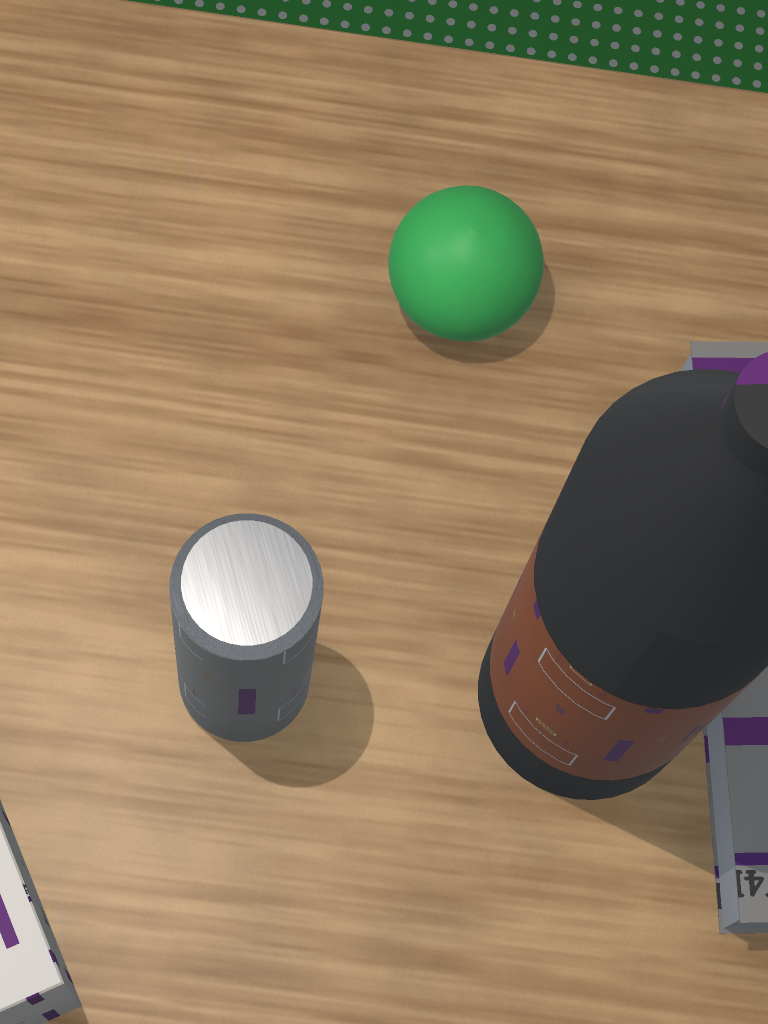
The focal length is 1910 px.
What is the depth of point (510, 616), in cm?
69.6
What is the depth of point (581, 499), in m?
0.56
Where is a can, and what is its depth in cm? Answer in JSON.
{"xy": [245, 624], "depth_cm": 65.0}
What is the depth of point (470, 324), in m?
0.80
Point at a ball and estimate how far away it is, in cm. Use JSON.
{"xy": [466, 263], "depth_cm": 78.2}
